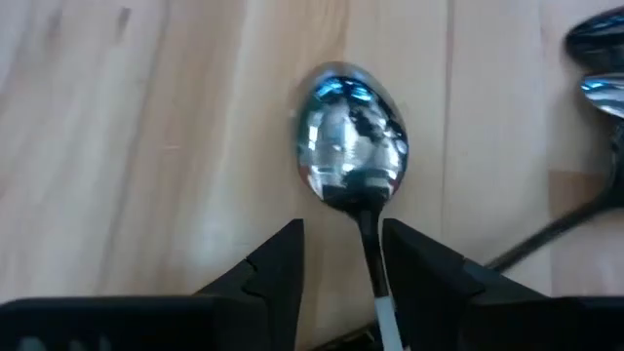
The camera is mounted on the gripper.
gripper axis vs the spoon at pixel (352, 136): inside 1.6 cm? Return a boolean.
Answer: false
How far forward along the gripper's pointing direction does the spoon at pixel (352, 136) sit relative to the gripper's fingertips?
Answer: 0.6 cm
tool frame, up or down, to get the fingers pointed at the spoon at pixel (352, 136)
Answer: up
